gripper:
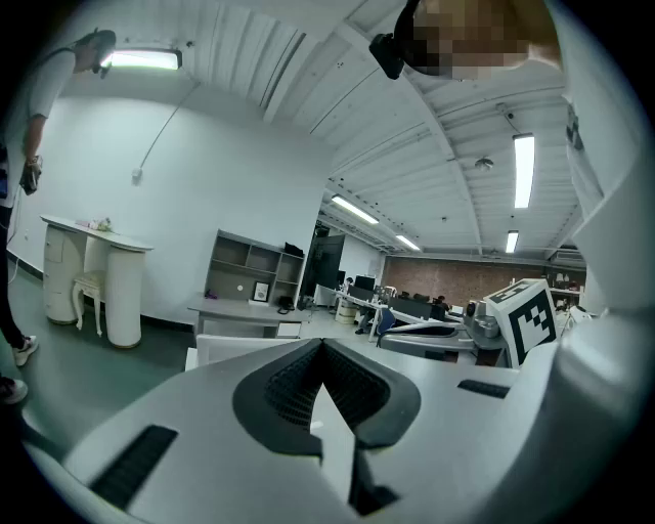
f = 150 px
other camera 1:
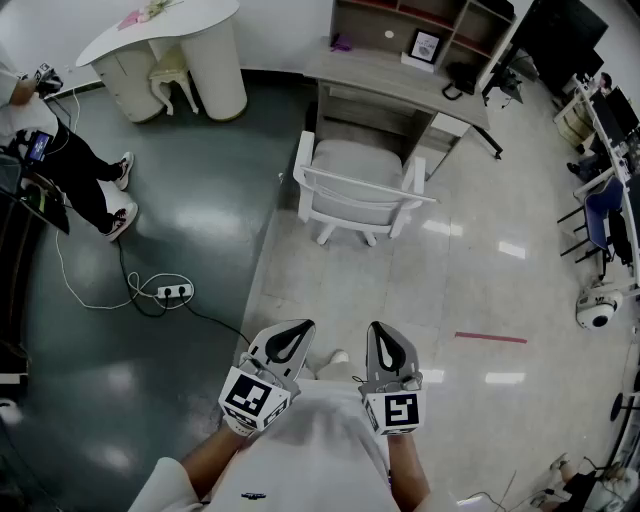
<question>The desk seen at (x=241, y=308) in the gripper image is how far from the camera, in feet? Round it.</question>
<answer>4 ft</answer>
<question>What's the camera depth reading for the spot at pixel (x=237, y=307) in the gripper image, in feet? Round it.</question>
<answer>4 ft</answer>
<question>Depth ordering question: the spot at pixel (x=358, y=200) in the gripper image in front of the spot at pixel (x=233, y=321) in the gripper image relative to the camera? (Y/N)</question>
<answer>N</answer>
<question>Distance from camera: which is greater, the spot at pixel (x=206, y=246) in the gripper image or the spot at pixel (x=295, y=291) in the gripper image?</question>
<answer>The spot at pixel (x=295, y=291) in the gripper image</answer>
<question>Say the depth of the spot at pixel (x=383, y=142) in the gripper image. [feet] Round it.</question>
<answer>5 ft</answer>
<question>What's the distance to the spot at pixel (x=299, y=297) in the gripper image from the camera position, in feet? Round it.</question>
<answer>7 ft</answer>
